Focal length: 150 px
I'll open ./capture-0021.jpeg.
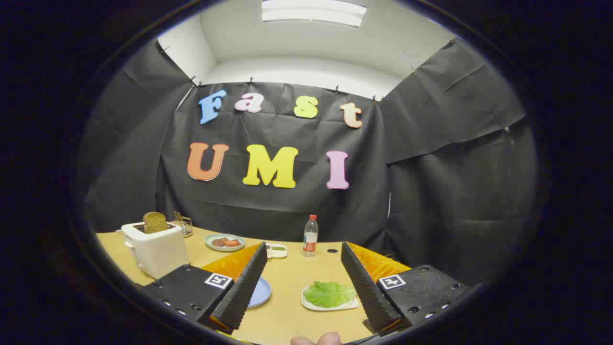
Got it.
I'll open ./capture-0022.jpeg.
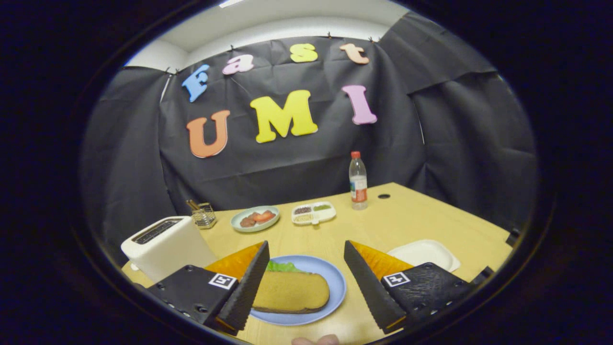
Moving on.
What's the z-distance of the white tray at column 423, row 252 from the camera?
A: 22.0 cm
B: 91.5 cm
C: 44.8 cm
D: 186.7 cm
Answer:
A
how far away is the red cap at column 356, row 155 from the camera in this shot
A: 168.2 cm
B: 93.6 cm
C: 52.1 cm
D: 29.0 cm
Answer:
C
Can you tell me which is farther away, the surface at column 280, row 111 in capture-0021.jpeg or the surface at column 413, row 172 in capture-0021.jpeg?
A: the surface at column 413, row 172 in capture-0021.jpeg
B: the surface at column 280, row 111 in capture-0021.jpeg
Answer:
B
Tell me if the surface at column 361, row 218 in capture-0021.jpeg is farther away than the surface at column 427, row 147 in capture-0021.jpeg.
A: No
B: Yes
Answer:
B
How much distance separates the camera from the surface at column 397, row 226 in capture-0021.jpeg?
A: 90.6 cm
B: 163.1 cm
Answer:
A
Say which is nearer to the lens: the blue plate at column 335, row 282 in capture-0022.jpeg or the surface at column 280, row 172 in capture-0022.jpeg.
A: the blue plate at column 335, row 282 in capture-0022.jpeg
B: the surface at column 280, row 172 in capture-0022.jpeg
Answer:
A
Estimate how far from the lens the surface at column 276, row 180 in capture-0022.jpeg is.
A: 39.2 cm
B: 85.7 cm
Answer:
B
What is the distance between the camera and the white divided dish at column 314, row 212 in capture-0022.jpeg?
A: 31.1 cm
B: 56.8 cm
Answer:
B
